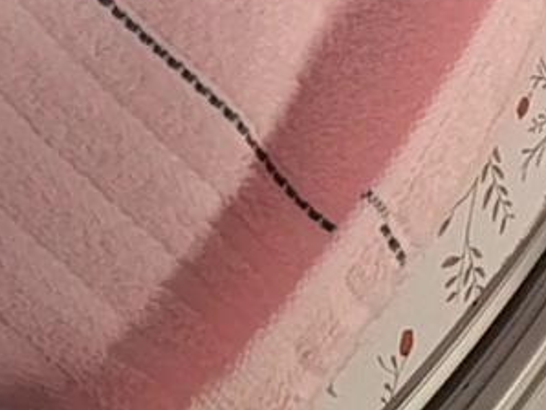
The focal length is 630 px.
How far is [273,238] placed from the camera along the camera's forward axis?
0.150 m

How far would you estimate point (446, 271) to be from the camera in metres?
0.190

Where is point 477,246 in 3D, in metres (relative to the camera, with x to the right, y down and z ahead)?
(0.067, 0.014, 0.197)

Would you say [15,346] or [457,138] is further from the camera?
[457,138]

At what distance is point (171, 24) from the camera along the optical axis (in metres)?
0.130

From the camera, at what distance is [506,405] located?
22.3cm

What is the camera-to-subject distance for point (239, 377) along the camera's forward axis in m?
0.150

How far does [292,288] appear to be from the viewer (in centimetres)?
15.5

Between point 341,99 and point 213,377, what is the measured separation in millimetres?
75

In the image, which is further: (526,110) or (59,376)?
(526,110)

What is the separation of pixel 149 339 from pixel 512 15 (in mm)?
152

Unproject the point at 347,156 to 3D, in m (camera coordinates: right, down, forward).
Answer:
(0.019, -0.012, 0.158)

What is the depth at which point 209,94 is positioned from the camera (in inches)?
5.40

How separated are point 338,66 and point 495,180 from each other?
77 mm

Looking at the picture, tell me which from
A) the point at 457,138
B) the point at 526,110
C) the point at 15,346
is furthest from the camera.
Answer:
the point at 526,110

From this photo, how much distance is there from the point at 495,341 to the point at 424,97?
97 millimetres

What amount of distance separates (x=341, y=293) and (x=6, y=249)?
0.087 m

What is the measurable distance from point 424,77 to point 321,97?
37 millimetres

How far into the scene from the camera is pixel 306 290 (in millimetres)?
158

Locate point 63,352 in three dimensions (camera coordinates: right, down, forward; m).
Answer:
(-0.044, 0.032, 0.126)

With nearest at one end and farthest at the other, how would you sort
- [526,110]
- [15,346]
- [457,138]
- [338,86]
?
1. [15,346]
2. [338,86]
3. [457,138]
4. [526,110]

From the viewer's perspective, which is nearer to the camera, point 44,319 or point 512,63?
point 44,319

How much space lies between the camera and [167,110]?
0.132 meters
